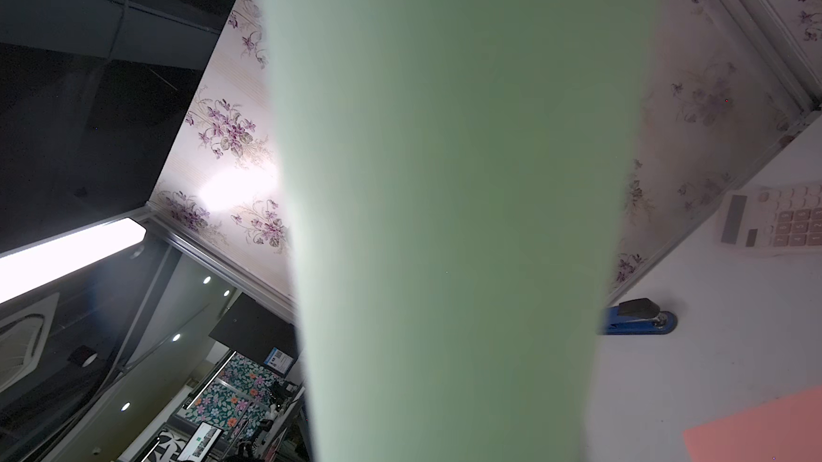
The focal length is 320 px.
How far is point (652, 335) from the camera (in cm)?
56.8
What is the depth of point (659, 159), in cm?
66.9
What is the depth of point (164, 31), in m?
2.255
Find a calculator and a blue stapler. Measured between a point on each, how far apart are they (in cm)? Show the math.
Calculator: pixel (801, 218), depth ≈ 46.5 cm
Blue stapler: pixel (637, 317), depth ≈ 56.8 cm
Offset across the image ≈ 23.4 cm
Depth offset = 56.8 - 46.5 = 10.3 cm
Straight-line distance = sqrt(offset across the image^2 + depth offset^2) = sqrt(23.4^2 + 10.3^2) = 25.6 cm
